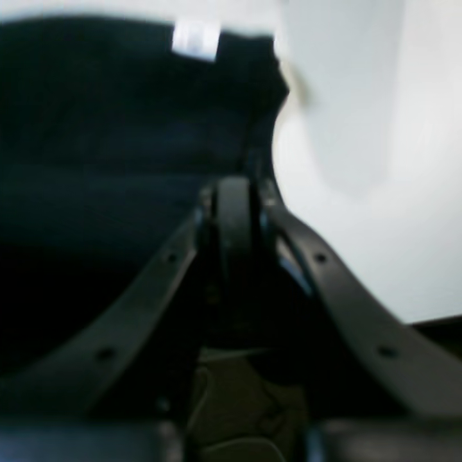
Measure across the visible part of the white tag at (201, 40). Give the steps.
True size ≈ 3.5 cm
Endpoints: (172, 35), (218, 43)
Size in the image = √((218 - 172)² + (43 - 35)²) = 47 px
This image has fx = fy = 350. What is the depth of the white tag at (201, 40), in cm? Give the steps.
Distance from the camera = focal length × true size / size in the image = 350 × 3.5 / 47 = 26.1 cm
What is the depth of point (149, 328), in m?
0.06
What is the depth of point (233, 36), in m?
0.29
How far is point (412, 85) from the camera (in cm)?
30.9
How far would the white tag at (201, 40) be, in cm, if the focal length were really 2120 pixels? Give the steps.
Distance from the camera = focal length × true size / size in the image = 2120 × 3.5 / 47 = 157.9 cm
